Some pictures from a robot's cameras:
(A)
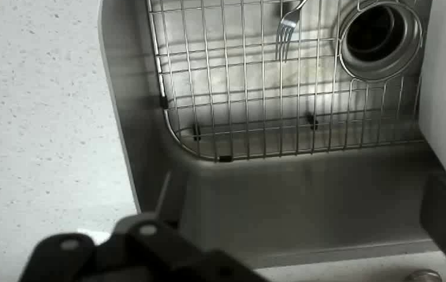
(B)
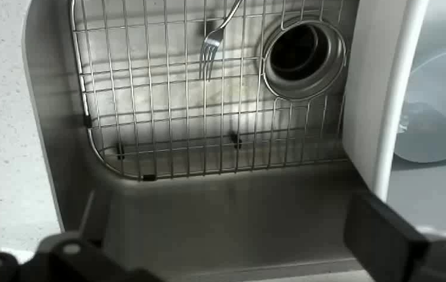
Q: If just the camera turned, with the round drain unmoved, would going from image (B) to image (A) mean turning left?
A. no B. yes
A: B
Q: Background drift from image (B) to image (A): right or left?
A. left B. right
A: B
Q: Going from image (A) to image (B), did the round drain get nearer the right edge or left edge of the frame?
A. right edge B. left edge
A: B
